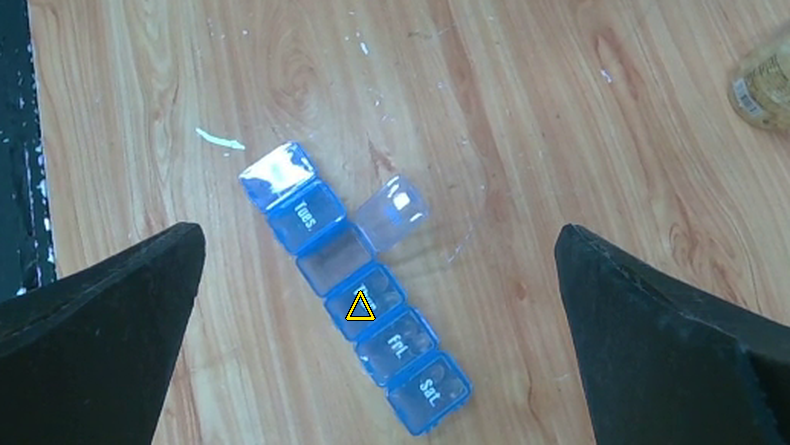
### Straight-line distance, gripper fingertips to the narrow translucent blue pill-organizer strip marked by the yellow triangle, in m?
0.178m

